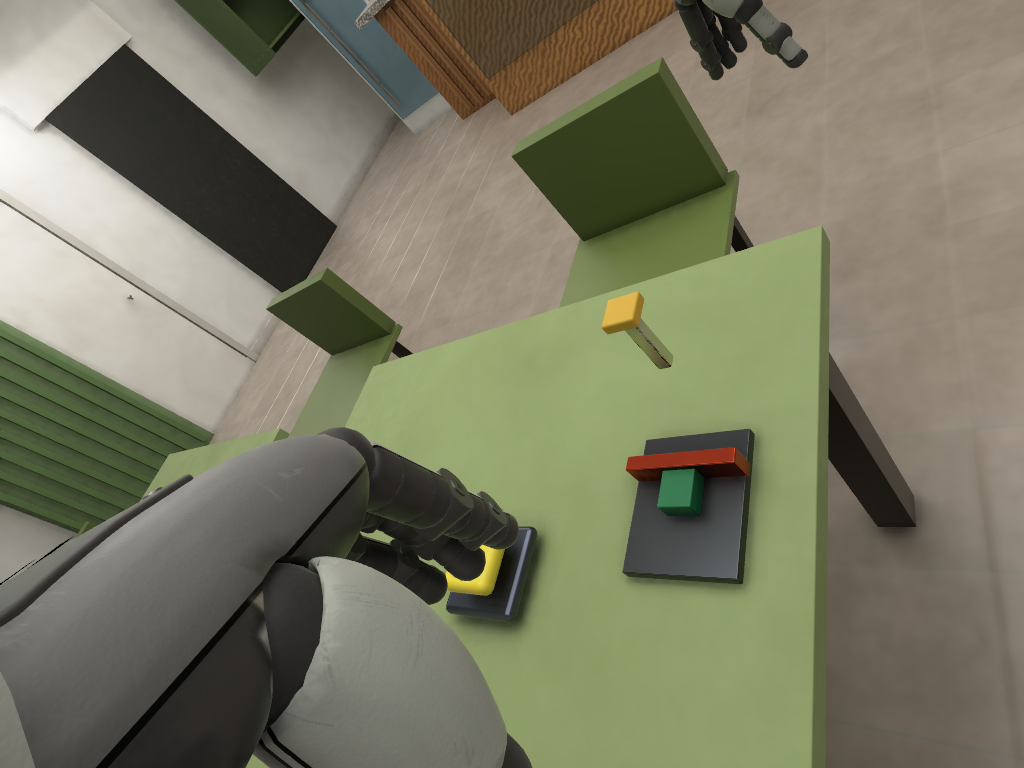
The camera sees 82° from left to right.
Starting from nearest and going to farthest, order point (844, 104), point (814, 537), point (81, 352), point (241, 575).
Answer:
point (241, 575), point (814, 537), point (844, 104), point (81, 352)

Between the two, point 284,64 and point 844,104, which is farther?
point 284,64

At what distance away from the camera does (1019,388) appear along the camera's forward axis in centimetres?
121.8

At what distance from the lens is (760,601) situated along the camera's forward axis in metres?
0.593

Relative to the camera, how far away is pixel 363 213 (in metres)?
5.456

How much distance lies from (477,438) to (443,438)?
10.0 centimetres

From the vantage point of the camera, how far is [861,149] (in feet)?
6.129

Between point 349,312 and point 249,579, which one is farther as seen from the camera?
point 349,312

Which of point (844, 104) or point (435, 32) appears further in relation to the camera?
point (435, 32)

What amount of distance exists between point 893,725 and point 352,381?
191.5cm

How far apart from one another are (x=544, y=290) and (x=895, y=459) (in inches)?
63.81

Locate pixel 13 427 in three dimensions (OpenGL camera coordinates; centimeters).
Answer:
(-319.1, -27.8, -379.6)

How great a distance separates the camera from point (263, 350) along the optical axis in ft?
16.749

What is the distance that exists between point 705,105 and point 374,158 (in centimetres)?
456.7

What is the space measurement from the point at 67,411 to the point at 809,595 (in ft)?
15.644

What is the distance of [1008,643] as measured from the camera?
40.04 inches

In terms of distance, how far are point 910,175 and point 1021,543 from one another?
1.095 meters

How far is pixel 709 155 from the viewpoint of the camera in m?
1.422

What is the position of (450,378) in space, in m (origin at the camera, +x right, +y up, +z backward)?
(-0.129, 0.012, -1.240)

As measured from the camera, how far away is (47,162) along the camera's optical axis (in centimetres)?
423.7

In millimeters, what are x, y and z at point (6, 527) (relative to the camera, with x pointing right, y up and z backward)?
(-3207, -910, -3763)

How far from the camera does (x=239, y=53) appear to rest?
198.81 inches

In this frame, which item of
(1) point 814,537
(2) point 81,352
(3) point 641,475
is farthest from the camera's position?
(2) point 81,352
